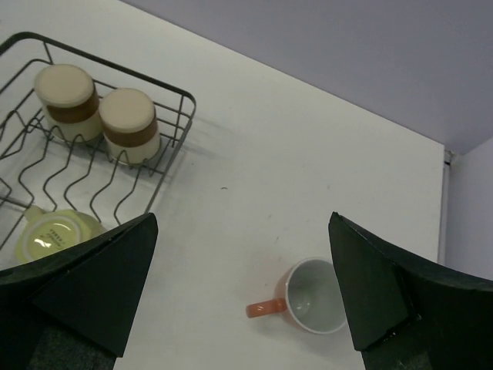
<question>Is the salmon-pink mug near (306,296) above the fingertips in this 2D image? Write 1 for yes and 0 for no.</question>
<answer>0.</answer>
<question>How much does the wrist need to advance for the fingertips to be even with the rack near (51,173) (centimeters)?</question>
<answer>The rack near (51,173) is 20.3 cm ahead.</answer>
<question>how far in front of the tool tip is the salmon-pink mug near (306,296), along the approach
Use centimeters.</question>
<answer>About 6.8 cm.</answer>
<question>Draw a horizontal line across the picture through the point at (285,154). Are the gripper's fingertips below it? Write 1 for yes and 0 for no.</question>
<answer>1.</answer>
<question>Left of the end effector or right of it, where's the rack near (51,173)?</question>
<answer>Left for the rack near (51,173).</answer>
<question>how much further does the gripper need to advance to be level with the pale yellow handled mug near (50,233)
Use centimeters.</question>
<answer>5.8 cm.</answer>
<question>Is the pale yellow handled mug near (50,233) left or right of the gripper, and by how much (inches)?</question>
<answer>Best guess: 7.1 in to the left.</answer>
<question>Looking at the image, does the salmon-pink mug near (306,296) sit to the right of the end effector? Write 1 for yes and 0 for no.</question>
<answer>1</answer>
